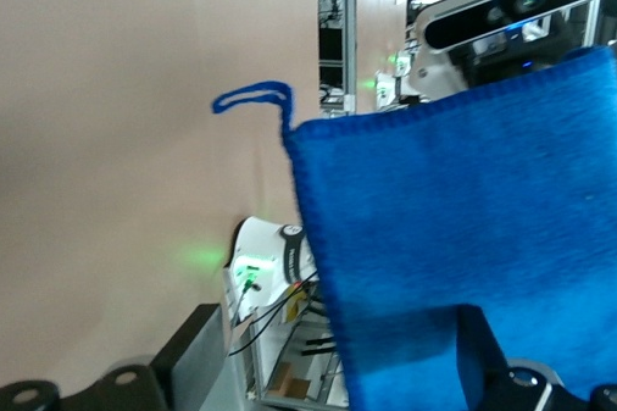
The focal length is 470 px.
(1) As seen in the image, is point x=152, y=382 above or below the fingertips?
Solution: below
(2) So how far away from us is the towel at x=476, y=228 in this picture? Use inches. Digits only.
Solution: 6.0
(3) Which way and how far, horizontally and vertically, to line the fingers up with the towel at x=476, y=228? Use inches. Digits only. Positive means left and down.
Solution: [-1.8, -1.6]
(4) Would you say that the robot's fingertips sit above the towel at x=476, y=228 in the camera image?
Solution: no
